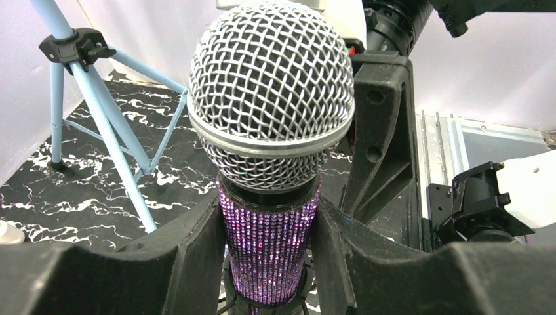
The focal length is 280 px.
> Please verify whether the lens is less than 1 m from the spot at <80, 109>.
Yep
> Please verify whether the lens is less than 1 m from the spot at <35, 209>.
Yep
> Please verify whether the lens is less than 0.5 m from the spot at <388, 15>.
Yep
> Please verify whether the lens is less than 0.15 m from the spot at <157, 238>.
Yep
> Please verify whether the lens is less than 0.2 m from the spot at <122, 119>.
Nope
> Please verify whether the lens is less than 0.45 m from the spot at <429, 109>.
Nope
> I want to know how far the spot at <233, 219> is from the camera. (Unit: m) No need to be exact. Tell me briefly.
Approximately 0.11 m.
